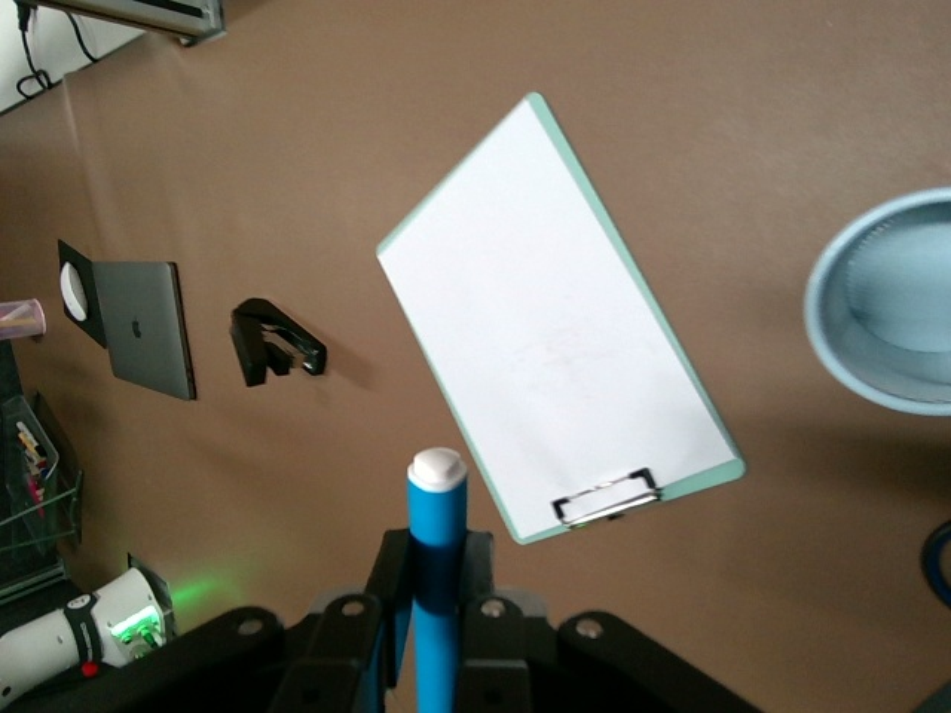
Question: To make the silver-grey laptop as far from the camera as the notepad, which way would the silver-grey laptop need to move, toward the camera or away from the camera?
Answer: Toward the camera

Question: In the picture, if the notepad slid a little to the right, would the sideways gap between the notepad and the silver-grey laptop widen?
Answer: Yes

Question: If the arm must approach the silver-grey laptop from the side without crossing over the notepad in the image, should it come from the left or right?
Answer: Left

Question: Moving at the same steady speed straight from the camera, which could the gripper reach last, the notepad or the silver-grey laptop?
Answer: The silver-grey laptop

